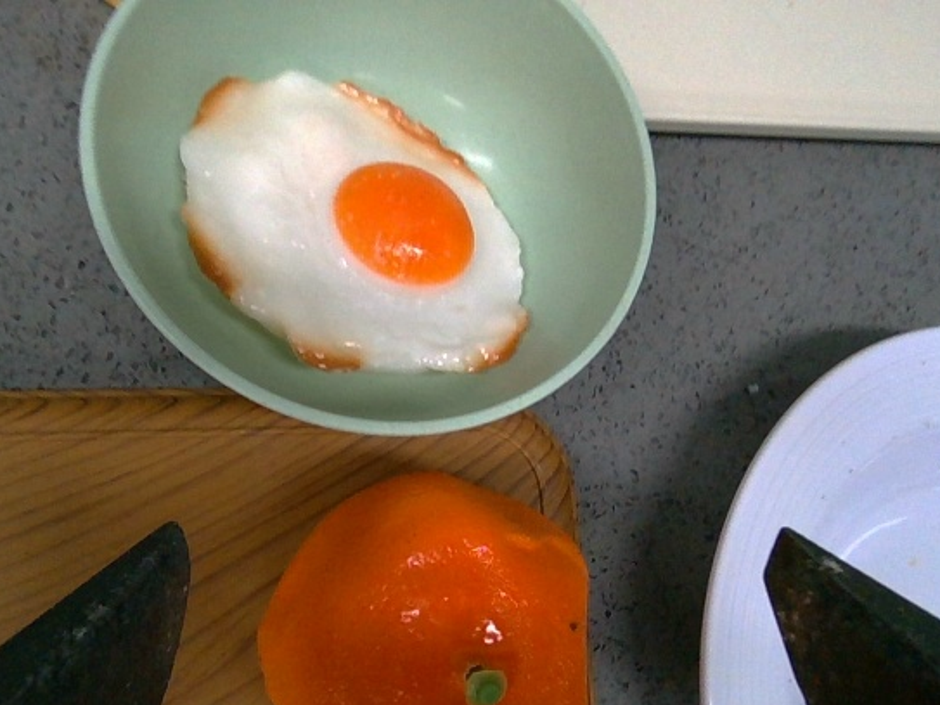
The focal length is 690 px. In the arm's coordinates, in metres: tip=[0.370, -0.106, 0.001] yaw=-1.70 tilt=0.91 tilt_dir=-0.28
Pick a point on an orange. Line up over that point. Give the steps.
Orange: pixel (437, 652)
Going straight down, the gripper lands at: (428, 581)
Error right in the image ≈ 0.002 m
Error up in the image ≈ -0.013 m
Image right, in the arm's axes = (cos(yaw), sin(yaw)) = (cos(-1.70), sin(-1.70)) = (-0.129, -0.992)
Image up, in the arm's axes = (-sin(yaw), cos(yaw)) = (0.992, -0.129)
Move = error right × image right + error up × image up = 0.002 × (-0.129, -0.992) + (-0.013) × (0.992, -0.129) = (-0.013, 0.000) m
Target = tip + move = (0.370, -0.106) + (-0.013, 0.000) = (0.357, -0.106) m
Distance to move = √((-0.013)² + 0.000²) = 0.013 m
Already lined up (within 0.02 m)? 0.013 < 0.02, so yes
